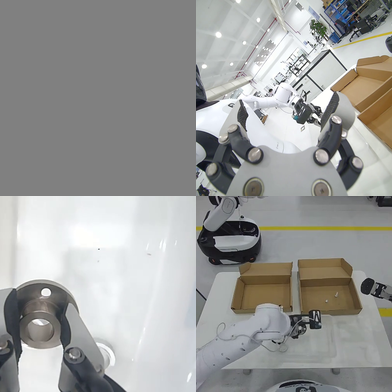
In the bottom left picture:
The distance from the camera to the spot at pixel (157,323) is 0.249 meters.
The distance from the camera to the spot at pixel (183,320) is 0.248 meters.
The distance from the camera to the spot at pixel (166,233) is 0.227 meters.
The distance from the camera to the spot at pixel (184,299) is 0.243 meters.
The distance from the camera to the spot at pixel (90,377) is 0.077 meters.
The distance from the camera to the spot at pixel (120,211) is 0.221 meters.
